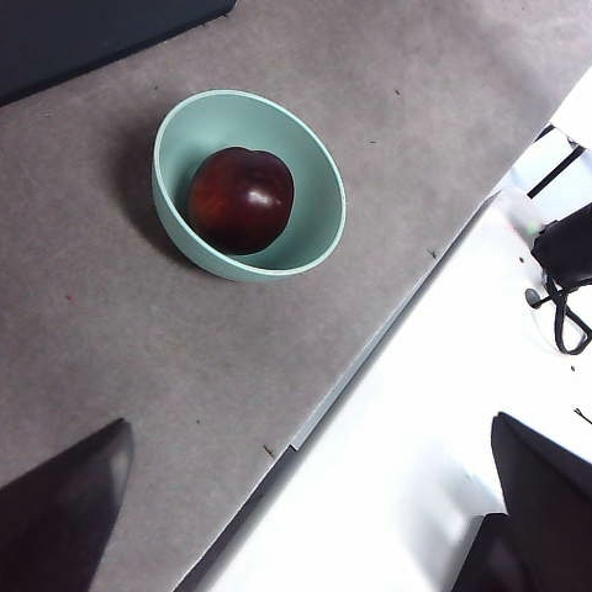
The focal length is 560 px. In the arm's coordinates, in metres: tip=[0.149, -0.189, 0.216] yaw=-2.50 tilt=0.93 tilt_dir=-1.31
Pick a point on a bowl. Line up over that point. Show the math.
Bowl: at (175, 137)
Going straight down, the gripper lands at: (140, 522)
Offset right in the image ~ -0.017 m (measured parallel to the ground, though from here the point appears right of the landing spot)
Offset up in the image ~ 0.203 m
Image right, in the arm's axes = (cos(yaw), sin(yaw)) = (cos(-2.50), sin(-2.50)) = (-0.801, -0.598)
Image up, in the arm's axes = (-sin(yaw), cos(yaw)) = (0.598, -0.801)
Move = offset right * image right + offset up * image up = -0.017 * (-0.801, -0.598) + 0.203 * (0.598, -0.801) = (0.135, -0.152) m
Target = tip + move = (0.149, -0.189) + (0.135, -0.152) = (0.284, -0.341) m
Distance to move = sqrt(0.135**2 + (-0.152)**2) = 0.203 m
Lined up before the move (within 0.02 m)? 0.203 >= 0.02, so no
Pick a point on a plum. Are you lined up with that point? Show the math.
Plum: at (239, 199)
Going straight down, the gripper lands at: (140, 522)
Offset right in the image ~ 0.021 m
Offset up in the image ~ 0.165 m
Image right, in the arm's axes = (cos(yaw), sin(yaw)) = (cos(-2.50), sin(-2.50)) = (-0.801, -0.598)
Image up, in the arm's axes = (-sin(yaw), cos(yaw)) = (0.598, -0.801)
Move = offset right * image right + offset up * image up = 0.021 * (-0.801, -0.598) + 0.165 * (0.598, -0.801) = (0.082, -0.145) m
Target = tip + move = (0.149, -0.189) + (0.082, -0.145) = (0.231, -0.334) m
Distance to move = sqrt(0.082**2 + (-0.145)**2) = 0.167 m
Lined up (within 0.02 m)? 0.167 >= 0.02, so no
